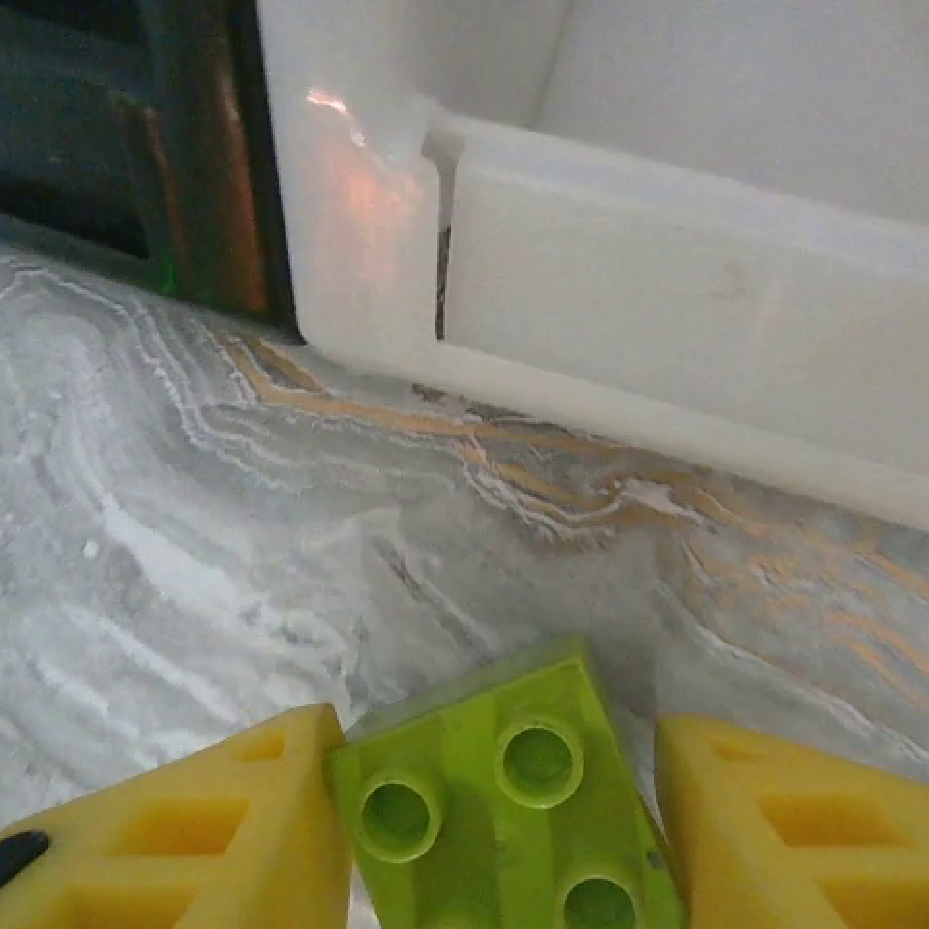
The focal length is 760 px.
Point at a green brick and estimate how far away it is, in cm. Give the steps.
Pixel: (508, 804)
Endpoints: (366, 884), (634, 778)
Apparent span = √((634 - 366)² + (884 - 778)²) = 288 px
Real span ≈ 3.1 cm
Depth = focal length · real span / apparent span = 760 · 3.1 / 288 = 8.2 cm
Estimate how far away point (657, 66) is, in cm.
10.6
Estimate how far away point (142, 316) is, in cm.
11.6
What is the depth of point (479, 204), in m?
0.064
